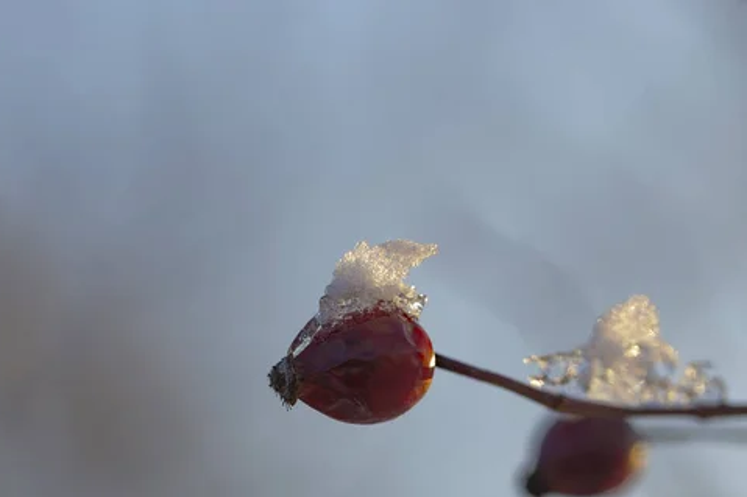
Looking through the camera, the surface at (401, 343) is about fourteen centimetres away.
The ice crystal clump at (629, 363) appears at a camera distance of thirteen centimetres.
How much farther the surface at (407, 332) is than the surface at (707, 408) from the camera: two centimetres.
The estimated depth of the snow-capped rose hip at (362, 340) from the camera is fourteen centimetres.
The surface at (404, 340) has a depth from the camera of fourteen centimetres.
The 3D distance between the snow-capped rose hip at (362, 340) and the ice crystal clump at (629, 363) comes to three centimetres.
